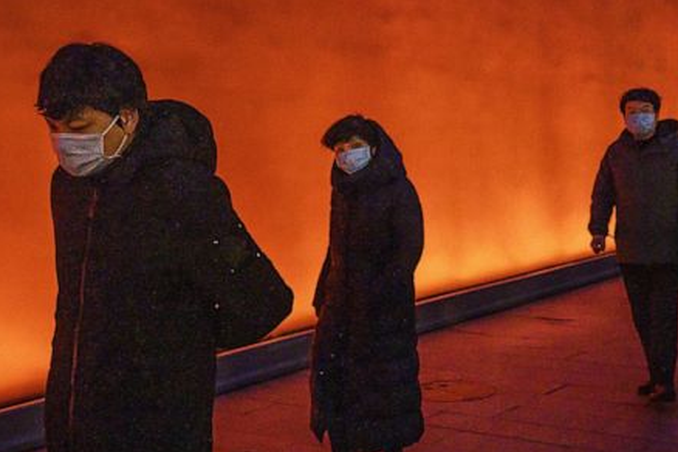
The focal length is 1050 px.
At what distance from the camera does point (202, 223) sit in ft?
7.98

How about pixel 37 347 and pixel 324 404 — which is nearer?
pixel 324 404

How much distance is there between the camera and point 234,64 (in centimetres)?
731

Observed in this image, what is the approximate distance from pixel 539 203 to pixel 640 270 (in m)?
4.67

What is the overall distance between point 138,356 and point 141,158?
455mm

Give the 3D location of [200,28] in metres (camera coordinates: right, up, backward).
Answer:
(-0.93, 1.33, -7.04)

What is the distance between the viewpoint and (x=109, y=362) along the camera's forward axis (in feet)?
7.89

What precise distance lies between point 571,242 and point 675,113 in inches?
119

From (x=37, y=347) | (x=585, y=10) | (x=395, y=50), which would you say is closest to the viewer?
(x=37, y=347)

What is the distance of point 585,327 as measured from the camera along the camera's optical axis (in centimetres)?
855

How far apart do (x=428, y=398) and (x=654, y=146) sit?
200 centimetres

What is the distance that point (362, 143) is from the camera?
4.47 meters

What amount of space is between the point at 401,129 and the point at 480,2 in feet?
5.84

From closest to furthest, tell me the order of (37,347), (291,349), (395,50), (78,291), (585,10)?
(78,291) < (37,347) < (291,349) < (395,50) < (585,10)

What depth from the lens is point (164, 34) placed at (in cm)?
679

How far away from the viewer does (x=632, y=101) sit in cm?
589

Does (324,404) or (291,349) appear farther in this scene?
(291,349)

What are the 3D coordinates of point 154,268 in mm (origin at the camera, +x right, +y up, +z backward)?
(-420, -96, -2405)

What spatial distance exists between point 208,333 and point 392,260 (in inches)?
81.7

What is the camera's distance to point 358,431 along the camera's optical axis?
4.55 meters

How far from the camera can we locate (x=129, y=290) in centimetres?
241

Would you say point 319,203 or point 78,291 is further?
point 319,203

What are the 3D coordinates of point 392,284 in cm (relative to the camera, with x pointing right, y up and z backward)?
(23, -25, -454)
